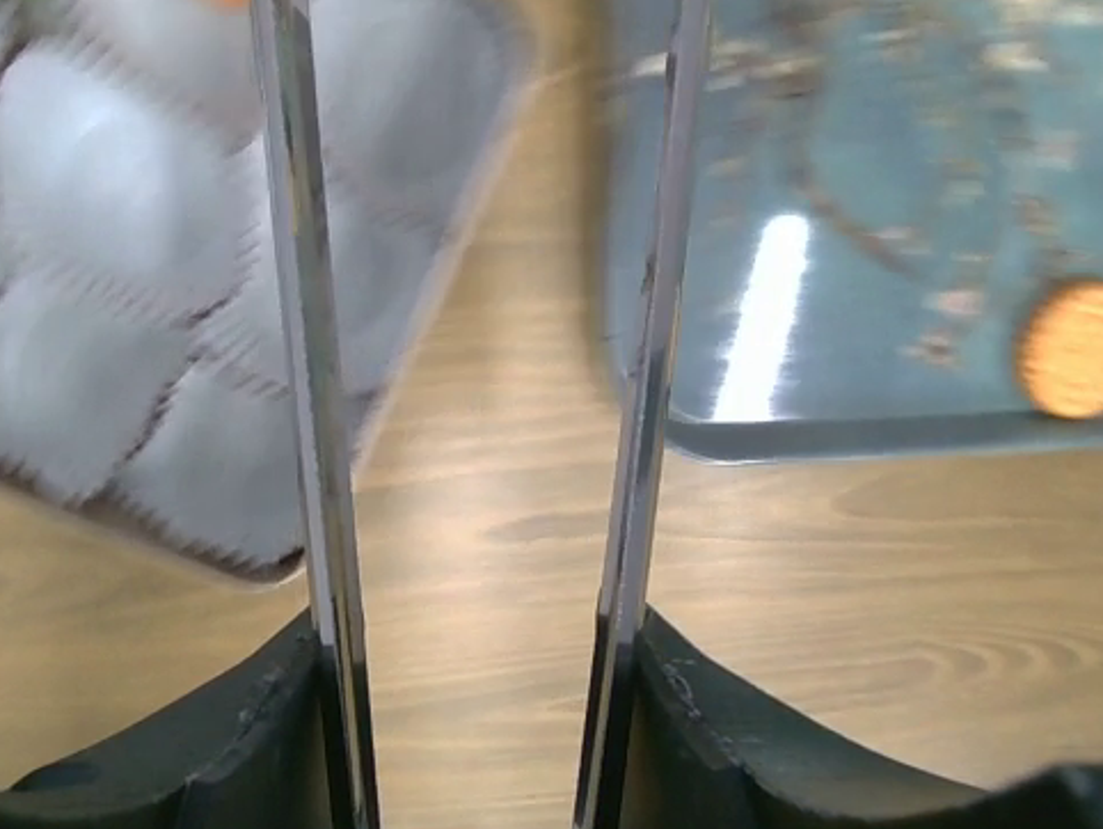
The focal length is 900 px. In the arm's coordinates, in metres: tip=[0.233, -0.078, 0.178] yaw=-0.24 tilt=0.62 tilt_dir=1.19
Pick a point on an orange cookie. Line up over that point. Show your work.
Orange cookie: at (1088, 344)
Where the gripper would land: (435, 416)
Gap right in the picture: about 0.234 m
Gap up in the picture: about 0.021 m
Picture right, in the arm's axes = (cos(yaw), sin(yaw)) = (cos(-0.24), sin(-0.24)) = (0.971, -0.238)
Picture up, in the arm's axes = (-sin(yaw), cos(yaw)) = (0.238, 0.971)
Move = gap right * picture right + gap up * picture up = 0.234 * (0.971, -0.238) + 0.021 * (0.238, 0.971) = (0.232, -0.035) m
Goal = tip + move = (0.233, -0.078) + (0.232, -0.035) = (0.465, -0.113) m
Distance to move = sqrt(0.232^2 + (-0.035)^2) = 0.235 m
Lined up before moving (within 0.02 m)? 0.235 >= 0.02, so no
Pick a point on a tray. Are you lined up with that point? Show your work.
Tray: at (955, 127)
Where the gripper would land: (435, 416)
Gap right in the picture: about 0.178 m
Gap up in the picture: about 0.095 m
Picture right, in the arm's axes = (cos(yaw), sin(yaw)) = (cos(-0.24), sin(-0.24)) = (0.971, -0.238)
Picture up, in the arm's axes = (-sin(yaw), cos(yaw)) = (0.238, 0.971)
Move = gap right * picture right + gap up * picture up = 0.178 * (0.971, -0.238) + 0.095 * (0.238, 0.971) = (0.195, 0.050) m
Goal = tip + move = (0.233, -0.078) + (0.195, 0.050) = (0.428, -0.028) m
Distance to move = sqrt(0.195^2 + 0.050^2) = 0.201 m
Lined up (within 0.02 m)? 0.201 >= 0.02, so no
